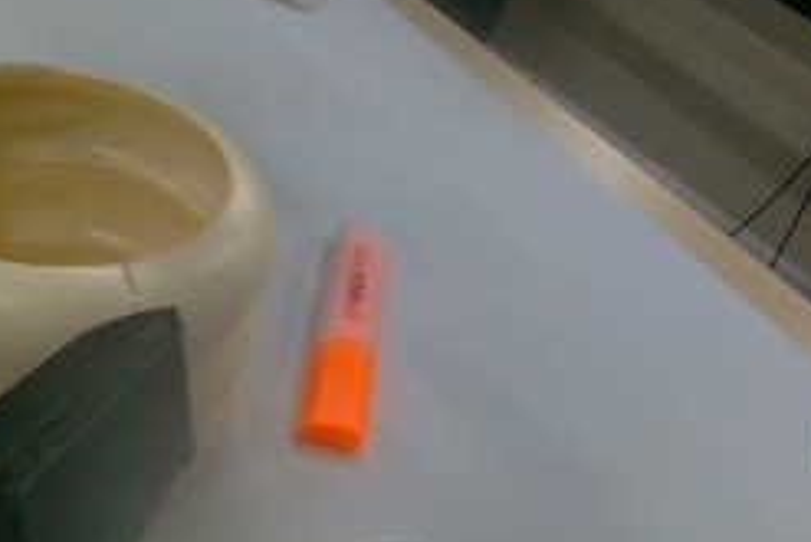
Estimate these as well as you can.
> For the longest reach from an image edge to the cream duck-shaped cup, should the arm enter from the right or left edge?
right
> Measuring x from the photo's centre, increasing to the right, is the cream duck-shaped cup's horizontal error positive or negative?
negative
